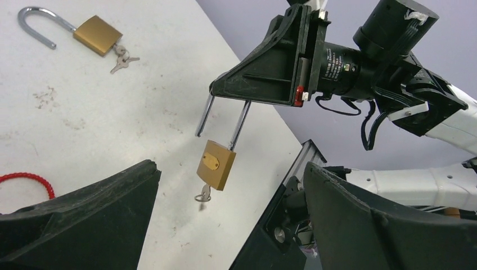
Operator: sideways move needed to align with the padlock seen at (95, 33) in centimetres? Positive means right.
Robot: -23.0
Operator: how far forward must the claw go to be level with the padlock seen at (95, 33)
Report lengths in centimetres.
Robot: 29.7
